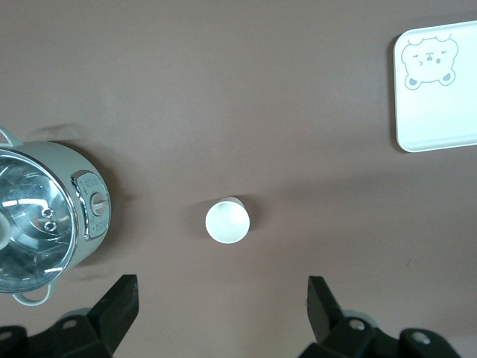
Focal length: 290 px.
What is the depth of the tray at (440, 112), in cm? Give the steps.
Physical span ≈ 22.2 cm
Edge pixels: (434, 26), (434, 149)
Span in the image = 149 - 26 = 123 px
Distance = focal length × physical span / span in the image = 290 × 22.2 / 123 = 52.3 cm
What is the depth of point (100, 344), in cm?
9.2
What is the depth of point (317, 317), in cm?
13.3
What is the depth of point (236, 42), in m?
0.530
